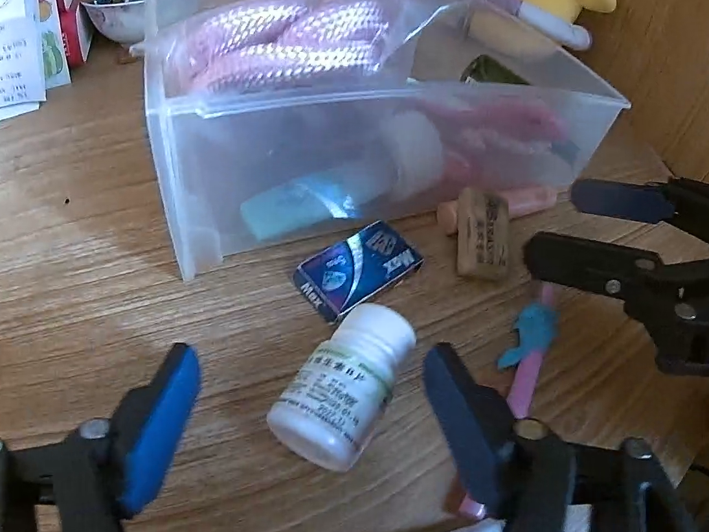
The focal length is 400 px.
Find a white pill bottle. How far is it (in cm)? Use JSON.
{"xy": [342, 387], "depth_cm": 10.3}
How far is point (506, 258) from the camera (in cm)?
16.4
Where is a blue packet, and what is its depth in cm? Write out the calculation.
Location: (358, 270)
Edges: (338, 241), (375, 297)
Size in the image = √((375 − 338)² + (297 − 241)²) = 67 px
True size ≈ 2.8 cm
Distance = focal length × true size / size in the image = 400 × 2.8 / 67 = 16.7 cm
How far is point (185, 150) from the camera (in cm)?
10.6
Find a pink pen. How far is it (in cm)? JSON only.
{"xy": [529, 370], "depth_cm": 13.3}
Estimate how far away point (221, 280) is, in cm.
15.6
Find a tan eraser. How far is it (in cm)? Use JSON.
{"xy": [484, 241], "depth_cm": 16.3}
